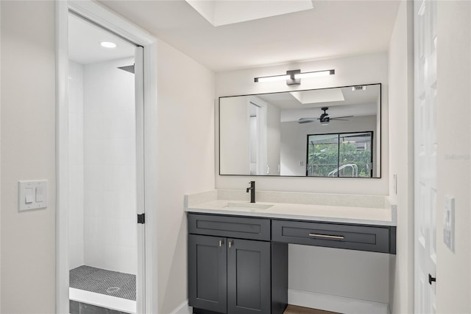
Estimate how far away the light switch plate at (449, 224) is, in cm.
76.6
